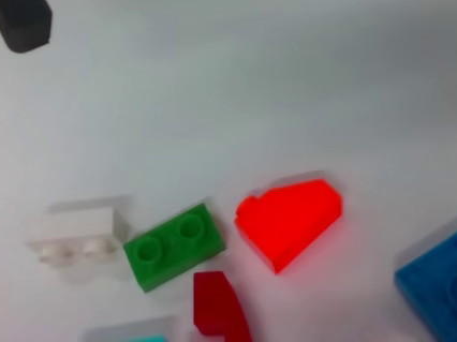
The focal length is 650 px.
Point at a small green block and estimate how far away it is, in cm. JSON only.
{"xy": [187, 240], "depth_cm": 21.2}
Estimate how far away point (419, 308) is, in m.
0.192
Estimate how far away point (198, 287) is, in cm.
20.2
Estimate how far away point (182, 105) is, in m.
0.250
